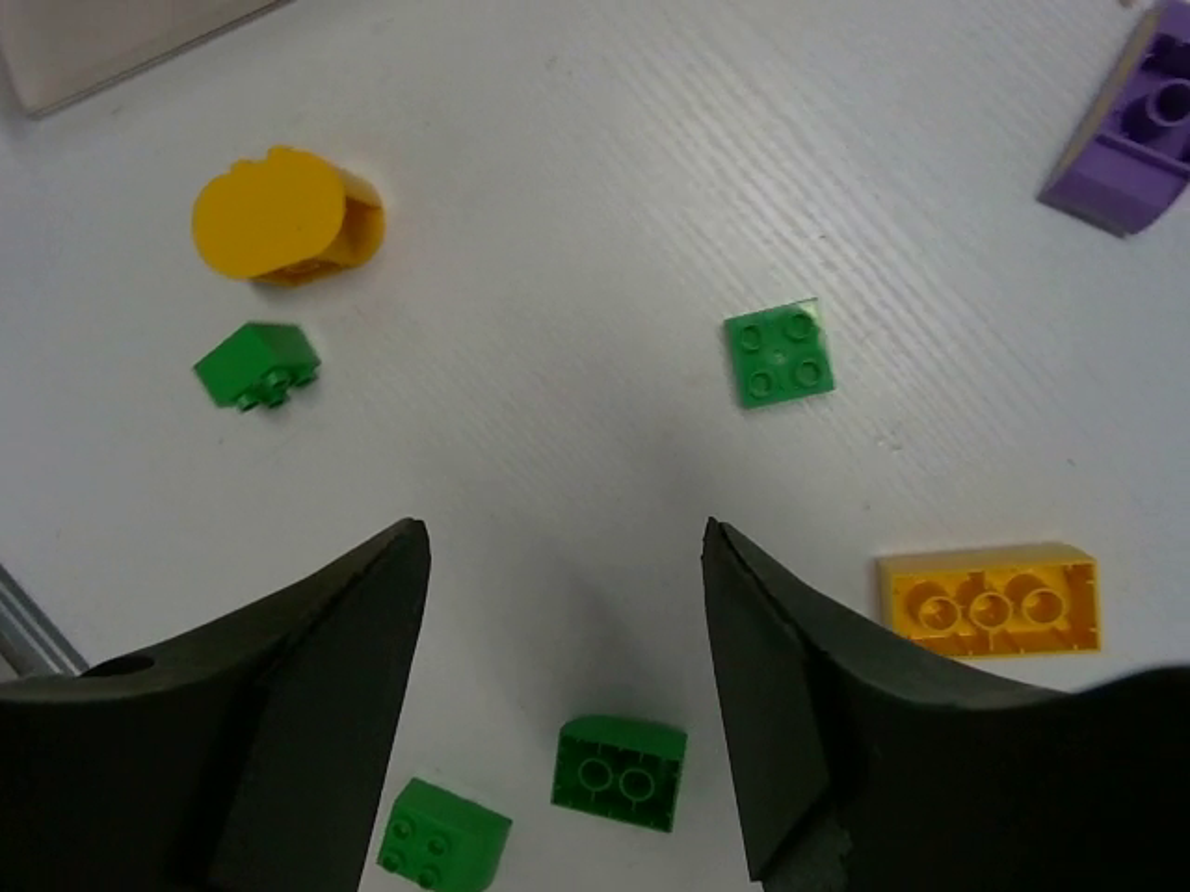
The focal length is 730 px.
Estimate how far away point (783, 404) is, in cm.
26.5
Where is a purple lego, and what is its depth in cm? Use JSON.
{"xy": [1122, 171], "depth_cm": 21.8}
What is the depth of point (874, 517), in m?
0.263
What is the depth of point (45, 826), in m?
0.051
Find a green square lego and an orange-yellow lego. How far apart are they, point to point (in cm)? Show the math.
Green square lego: at (778, 344), depth ≈ 24.4 cm
Orange-yellow lego: at (1023, 599), depth ≈ 23.8 cm
Difference in the image plane ≈ 11.7 cm
Depth difference = 24.4 - 23.8 = 0.6 cm
Total distance = sqrt(difference in the image plane^2 + depth difference^2) = sqrt(11.7^2 + 0.6^2) = 11.7 cm
